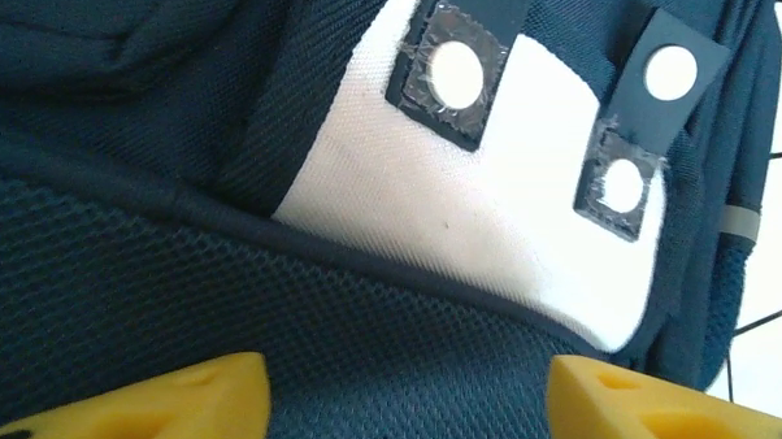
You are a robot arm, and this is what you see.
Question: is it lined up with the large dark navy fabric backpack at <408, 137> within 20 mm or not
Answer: No

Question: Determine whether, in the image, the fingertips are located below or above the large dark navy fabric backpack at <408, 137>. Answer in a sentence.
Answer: In the image, the fingertips are below the large dark navy fabric backpack at <408, 137>.

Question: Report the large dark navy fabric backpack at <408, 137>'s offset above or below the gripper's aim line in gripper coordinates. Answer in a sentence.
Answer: The TCP, moving up or down in the gripper's own frame to center on the large dark navy fabric backpack at <408, 137>, needs to go 3.4 cm up.

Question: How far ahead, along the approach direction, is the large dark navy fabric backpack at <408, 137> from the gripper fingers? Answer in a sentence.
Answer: Moving straight along its axis, the tool tip reaches the level of the large dark navy fabric backpack at <408, 137> after 3.5 cm.

